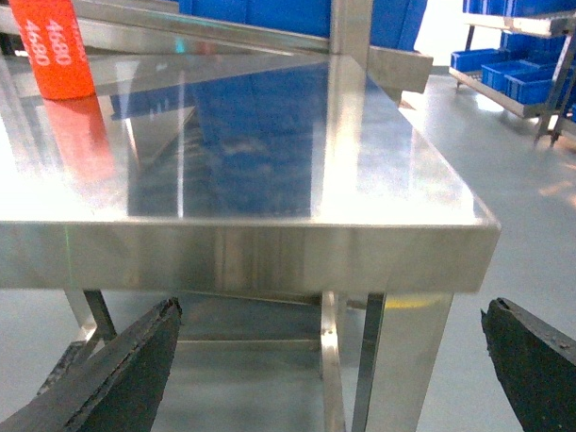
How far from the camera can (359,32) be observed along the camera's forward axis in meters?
0.64

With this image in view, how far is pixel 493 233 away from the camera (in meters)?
0.17

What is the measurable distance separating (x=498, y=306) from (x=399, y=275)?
3.62 inches

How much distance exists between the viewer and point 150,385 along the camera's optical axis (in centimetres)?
8.5

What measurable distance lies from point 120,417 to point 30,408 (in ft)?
0.05

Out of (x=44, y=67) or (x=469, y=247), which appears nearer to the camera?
(x=469, y=247)

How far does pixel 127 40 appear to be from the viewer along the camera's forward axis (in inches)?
26.59

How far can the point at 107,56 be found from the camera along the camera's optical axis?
0.66 metres

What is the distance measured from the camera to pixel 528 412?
82 mm

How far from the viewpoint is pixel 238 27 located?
27.12 inches

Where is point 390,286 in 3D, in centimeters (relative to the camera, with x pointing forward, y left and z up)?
(18.6, -5.1, -3.5)

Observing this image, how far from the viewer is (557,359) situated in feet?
0.24

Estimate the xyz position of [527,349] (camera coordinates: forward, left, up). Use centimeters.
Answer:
(8.1, -5.3, -2.9)

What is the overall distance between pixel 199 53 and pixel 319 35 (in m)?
0.23

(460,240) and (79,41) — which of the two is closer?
(460,240)

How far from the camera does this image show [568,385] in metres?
0.07

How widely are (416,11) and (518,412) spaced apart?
76.4cm

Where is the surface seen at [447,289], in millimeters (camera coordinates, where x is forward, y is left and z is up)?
(187, -81, -37)

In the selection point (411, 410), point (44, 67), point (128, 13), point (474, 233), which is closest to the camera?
point (474, 233)

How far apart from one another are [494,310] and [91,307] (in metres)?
0.97

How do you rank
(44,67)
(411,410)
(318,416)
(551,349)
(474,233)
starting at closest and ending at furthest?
(551,349), (474,233), (411,410), (44,67), (318,416)

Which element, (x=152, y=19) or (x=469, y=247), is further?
(x=152, y=19)

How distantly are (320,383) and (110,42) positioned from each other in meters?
0.91
